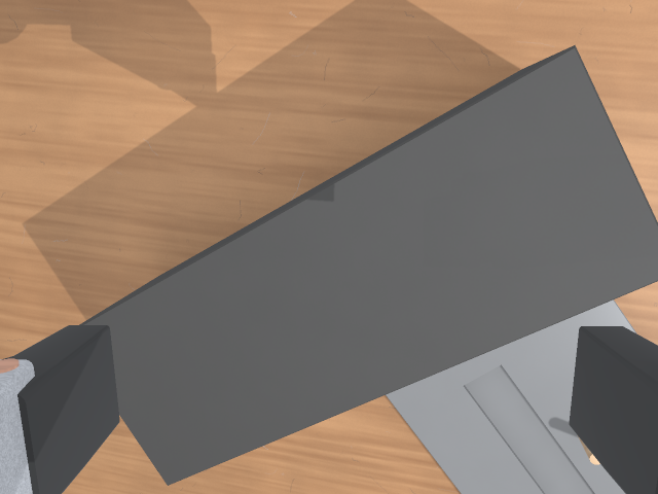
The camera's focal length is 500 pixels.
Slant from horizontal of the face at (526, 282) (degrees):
0
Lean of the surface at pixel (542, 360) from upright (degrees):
90
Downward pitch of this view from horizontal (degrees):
72
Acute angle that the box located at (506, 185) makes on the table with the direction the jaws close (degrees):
30
